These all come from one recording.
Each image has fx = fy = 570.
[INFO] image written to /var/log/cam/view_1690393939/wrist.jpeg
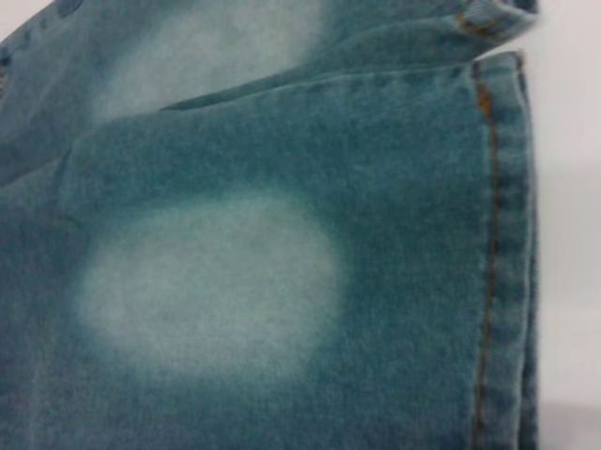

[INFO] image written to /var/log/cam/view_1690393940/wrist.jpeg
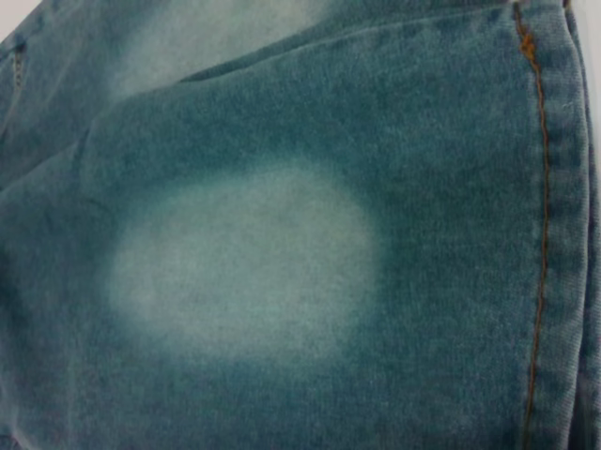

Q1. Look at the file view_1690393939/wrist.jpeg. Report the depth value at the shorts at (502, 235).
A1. Approx. 8.4 in

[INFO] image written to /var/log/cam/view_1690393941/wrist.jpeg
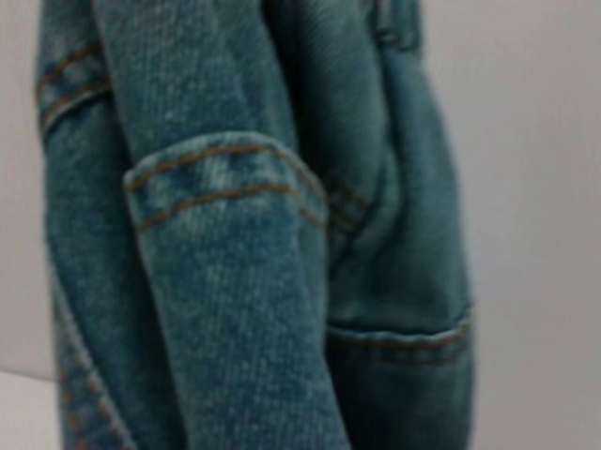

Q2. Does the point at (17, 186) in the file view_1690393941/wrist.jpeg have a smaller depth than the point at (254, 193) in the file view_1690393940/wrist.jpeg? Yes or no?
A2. No

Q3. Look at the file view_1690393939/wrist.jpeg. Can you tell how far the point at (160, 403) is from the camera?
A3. Approx. 11.4 in

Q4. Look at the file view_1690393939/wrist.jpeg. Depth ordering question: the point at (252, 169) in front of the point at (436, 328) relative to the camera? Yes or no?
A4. No

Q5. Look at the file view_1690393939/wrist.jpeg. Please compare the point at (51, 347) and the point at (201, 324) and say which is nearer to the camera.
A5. The point at (201, 324)

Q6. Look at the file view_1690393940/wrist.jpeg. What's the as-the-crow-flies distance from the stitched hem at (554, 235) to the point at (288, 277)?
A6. Approx. 4.4 in

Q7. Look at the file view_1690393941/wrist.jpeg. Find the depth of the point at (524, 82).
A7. Approx. 13.6 in

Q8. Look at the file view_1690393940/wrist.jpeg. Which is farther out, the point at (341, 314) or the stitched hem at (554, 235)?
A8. The point at (341, 314)

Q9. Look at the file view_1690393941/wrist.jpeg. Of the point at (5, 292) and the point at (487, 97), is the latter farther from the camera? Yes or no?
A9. No

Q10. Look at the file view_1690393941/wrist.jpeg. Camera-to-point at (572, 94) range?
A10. Approx. 13.3 in

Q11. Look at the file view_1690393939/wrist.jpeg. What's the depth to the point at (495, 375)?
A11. Approx. 8.1 in

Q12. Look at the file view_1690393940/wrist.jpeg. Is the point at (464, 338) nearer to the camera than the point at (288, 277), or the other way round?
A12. The point at (464, 338)

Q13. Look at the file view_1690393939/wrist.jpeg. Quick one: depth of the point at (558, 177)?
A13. Approx. 8.3 in

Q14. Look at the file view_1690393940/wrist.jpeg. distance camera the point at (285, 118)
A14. Approx. 10.0 in

